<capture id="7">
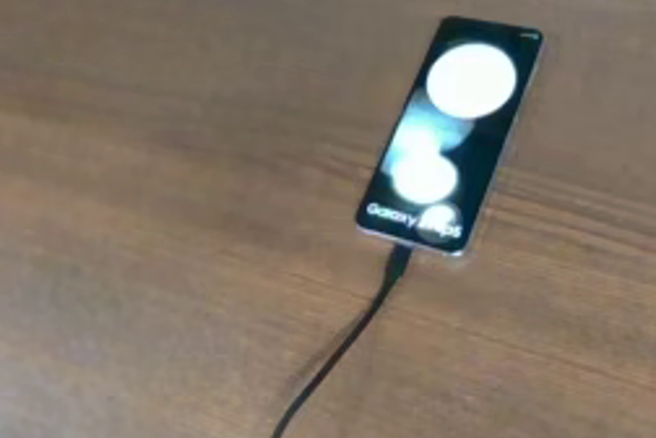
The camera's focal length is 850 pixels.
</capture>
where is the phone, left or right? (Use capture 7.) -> right
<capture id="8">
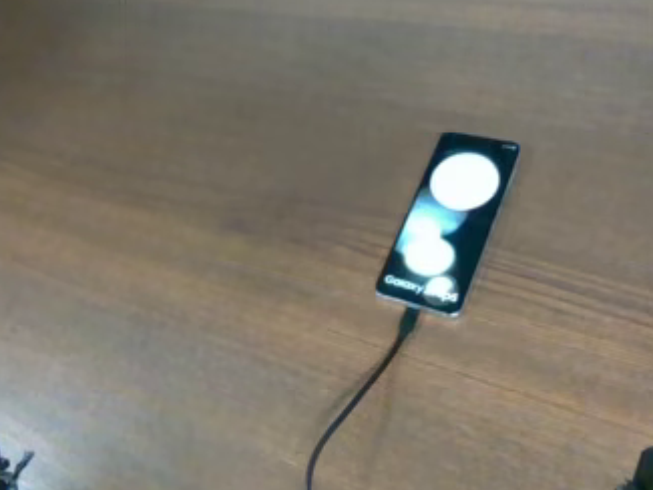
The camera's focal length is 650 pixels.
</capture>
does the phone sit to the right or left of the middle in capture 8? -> right
